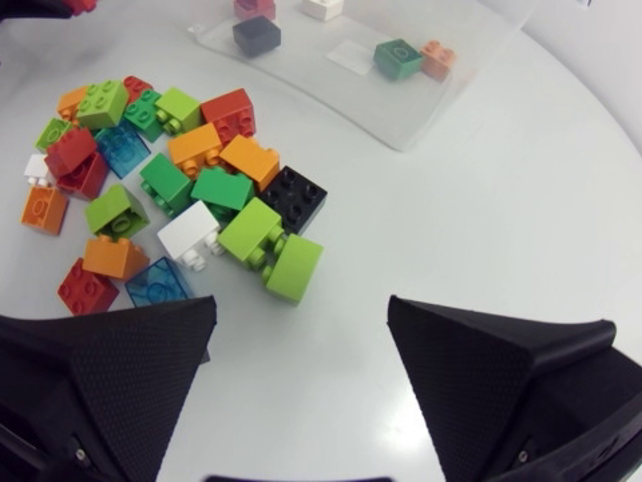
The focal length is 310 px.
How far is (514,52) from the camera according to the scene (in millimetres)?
290

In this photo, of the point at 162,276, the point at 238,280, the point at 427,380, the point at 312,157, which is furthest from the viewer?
the point at 312,157

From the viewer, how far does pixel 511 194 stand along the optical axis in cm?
21.8

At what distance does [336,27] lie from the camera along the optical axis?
140 mm

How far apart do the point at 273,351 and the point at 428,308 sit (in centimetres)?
11.2

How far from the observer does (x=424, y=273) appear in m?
0.19

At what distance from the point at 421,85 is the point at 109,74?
0.28 m

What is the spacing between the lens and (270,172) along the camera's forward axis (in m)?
0.17

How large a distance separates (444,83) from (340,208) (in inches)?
4.01

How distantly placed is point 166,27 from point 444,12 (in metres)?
0.29

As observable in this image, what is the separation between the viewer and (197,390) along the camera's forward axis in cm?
15.6

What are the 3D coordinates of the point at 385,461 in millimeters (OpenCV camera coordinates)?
(43, 141, 154)

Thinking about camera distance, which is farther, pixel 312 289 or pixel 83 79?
pixel 83 79

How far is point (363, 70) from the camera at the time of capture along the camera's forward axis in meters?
0.16

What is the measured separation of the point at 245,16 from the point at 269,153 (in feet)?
0.36

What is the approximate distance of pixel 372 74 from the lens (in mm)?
160

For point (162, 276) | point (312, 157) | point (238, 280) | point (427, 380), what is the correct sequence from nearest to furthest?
1. point (427, 380)
2. point (162, 276)
3. point (238, 280)
4. point (312, 157)

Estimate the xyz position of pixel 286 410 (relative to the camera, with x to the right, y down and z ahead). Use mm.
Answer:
(-19, 100, 159)

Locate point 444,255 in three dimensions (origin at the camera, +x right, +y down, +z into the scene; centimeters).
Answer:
(8.5, 1.0, 19.7)

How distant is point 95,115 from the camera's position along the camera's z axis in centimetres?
15.6

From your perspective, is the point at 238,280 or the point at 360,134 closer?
the point at 238,280

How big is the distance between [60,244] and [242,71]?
0.20 meters

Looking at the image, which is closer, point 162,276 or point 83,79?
point 162,276
